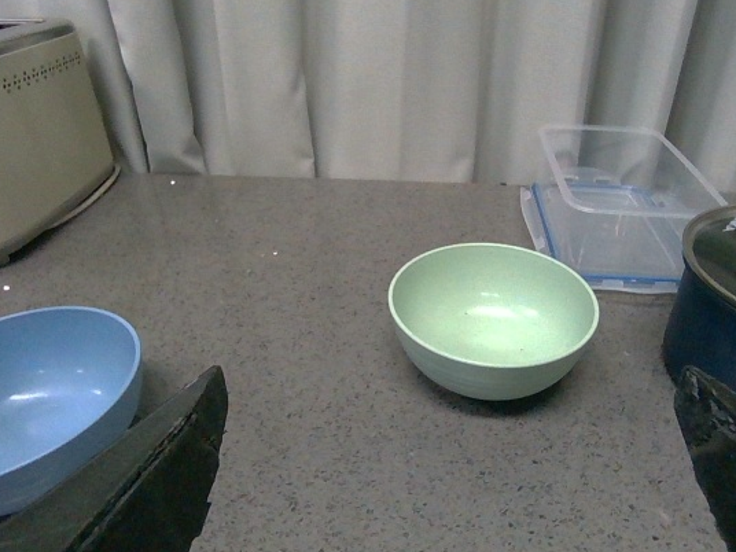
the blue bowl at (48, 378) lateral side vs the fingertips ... left
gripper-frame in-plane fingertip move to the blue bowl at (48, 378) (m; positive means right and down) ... -0.237, 0.177
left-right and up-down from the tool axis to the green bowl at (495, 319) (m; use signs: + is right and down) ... 0.066, 0.177
